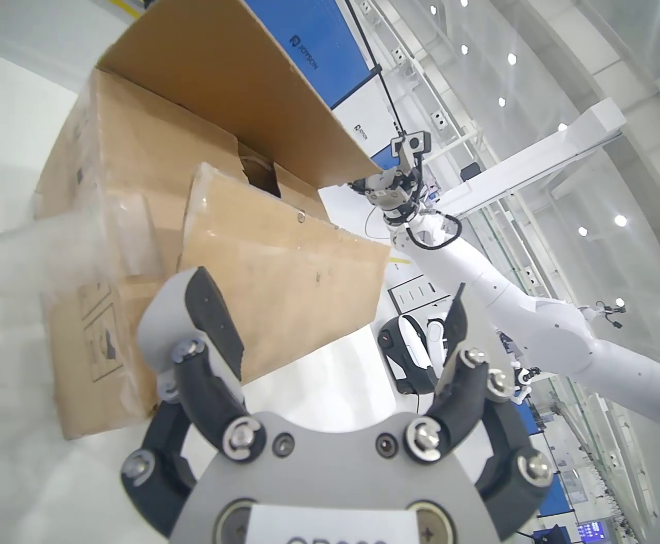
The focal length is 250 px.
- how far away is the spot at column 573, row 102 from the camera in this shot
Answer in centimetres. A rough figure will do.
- 516 cm.
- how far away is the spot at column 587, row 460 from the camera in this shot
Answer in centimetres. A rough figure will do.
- 500 cm.
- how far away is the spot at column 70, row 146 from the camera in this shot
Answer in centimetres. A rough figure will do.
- 15 cm.
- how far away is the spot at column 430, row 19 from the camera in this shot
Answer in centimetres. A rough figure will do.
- 634 cm.
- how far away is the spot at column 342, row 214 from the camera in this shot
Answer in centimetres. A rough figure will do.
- 311 cm.
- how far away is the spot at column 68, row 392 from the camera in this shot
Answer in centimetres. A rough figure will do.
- 15 cm.
